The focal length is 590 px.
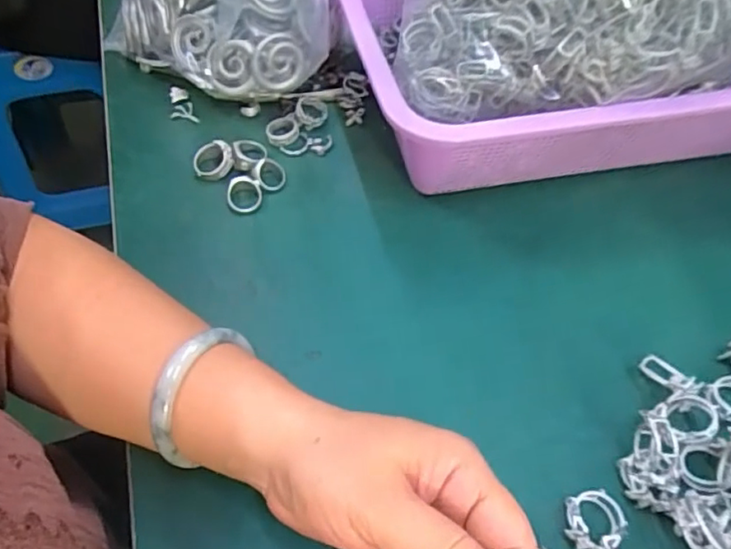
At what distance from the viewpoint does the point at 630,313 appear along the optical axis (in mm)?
379

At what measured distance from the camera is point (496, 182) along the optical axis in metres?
0.411

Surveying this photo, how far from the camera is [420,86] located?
37.3 centimetres

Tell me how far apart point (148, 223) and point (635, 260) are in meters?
0.313

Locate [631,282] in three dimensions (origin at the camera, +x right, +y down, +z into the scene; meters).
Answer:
(0.162, 0.007, 0.391)

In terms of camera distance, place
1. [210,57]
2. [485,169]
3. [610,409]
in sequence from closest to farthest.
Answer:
[610,409]
[485,169]
[210,57]

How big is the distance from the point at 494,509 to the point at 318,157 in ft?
0.933

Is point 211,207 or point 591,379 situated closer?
point 591,379

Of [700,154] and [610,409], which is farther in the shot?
[700,154]

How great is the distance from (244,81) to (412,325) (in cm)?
21.6

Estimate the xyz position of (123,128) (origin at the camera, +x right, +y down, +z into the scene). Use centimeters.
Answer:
(-18.1, -10.9, 43.0)

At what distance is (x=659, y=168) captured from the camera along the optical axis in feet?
1.459

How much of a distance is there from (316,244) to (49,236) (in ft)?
0.525

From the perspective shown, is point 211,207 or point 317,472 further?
point 211,207

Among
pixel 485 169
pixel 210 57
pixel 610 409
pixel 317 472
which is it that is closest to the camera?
pixel 317 472

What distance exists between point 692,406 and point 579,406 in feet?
0.170

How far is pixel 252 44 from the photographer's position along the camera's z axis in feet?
1.391

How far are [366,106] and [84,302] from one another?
0.274 meters

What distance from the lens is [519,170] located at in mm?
400

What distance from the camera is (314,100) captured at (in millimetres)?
453

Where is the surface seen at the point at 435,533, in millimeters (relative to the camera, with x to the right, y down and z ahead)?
(23, 87, 196)

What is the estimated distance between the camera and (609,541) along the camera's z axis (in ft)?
0.921

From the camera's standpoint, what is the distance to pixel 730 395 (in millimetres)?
347
